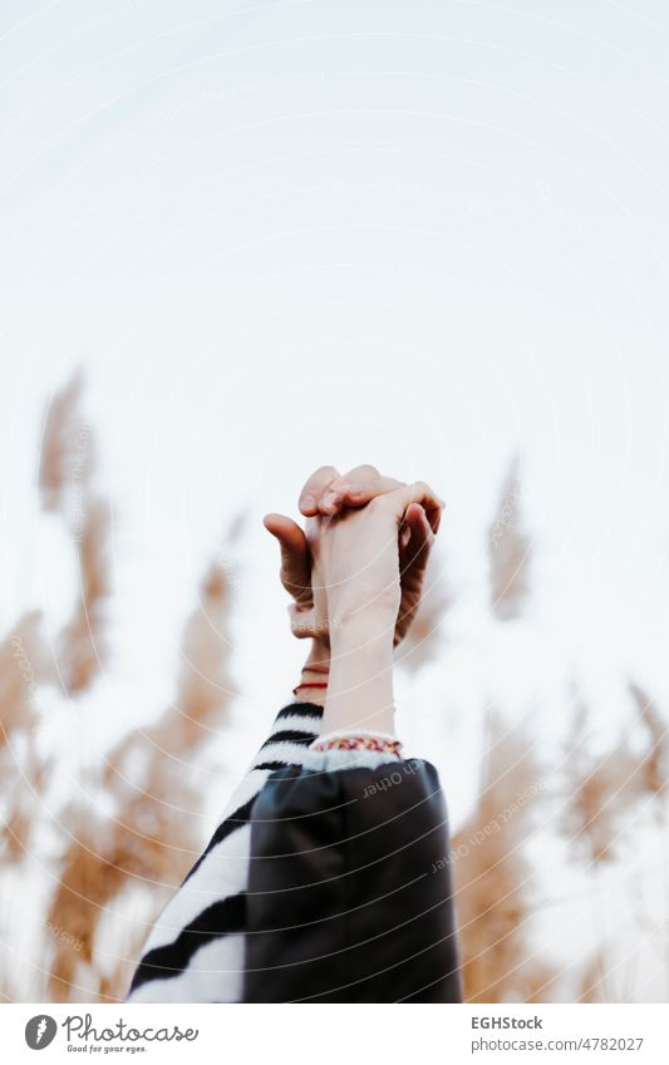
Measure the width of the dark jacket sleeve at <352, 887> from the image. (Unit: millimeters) Width-wise, the dark jacket sleeve at <352, 887> comes in at 150 mm.
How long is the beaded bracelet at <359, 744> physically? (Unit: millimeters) The longest measurement of the beaded bracelet at <359, 744> is around 67 mm.
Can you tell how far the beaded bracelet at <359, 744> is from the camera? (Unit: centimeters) Relative to the camera, the beaded bracelet at <359, 744> sits at a depth of 119.5 cm.
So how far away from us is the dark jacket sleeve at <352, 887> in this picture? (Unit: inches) The range from the camera to the dark jacket sleeve at <352, 887> is 46.3 in.
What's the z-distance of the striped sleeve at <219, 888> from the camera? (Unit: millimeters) The z-distance from the camera to the striped sleeve at <219, 888> is 1204 mm.
